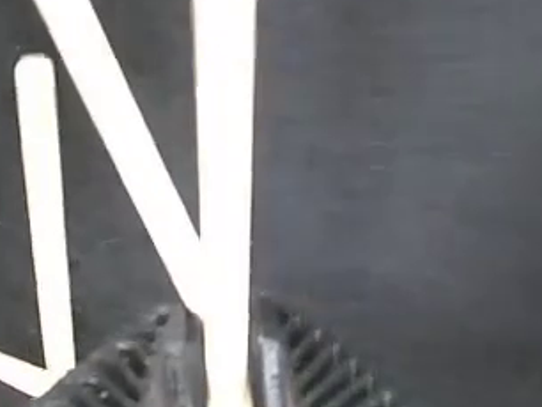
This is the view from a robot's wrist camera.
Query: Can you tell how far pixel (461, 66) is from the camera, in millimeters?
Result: Pixel (461, 66) has a depth from the camera of 130 millimeters.
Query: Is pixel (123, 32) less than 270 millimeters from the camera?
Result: Yep.
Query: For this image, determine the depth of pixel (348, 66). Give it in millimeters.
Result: The camera is separated from pixel (348, 66) by 131 millimeters.
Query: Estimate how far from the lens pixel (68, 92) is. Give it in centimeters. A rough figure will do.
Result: The estimated depth of pixel (68, 92) from the camera is 13 centimeters.
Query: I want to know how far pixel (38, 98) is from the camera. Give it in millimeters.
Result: In this image, the depth of pixel (38, 98) is roughly 134 millimeters.
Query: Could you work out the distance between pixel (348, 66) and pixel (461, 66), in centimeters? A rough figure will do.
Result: Going straight from pixel (348, 66) to pixel (461, 66) covers 2 centimeters.
